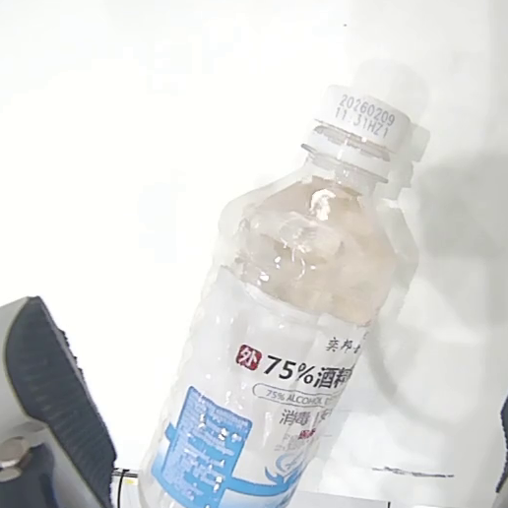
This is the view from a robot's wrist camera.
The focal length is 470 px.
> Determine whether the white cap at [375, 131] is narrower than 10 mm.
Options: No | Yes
No
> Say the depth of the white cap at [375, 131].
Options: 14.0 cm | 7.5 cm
14.0 cm
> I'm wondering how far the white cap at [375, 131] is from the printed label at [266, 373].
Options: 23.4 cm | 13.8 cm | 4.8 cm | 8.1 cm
8.1 cm
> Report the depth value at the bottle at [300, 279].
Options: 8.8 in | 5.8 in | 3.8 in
5.8 in
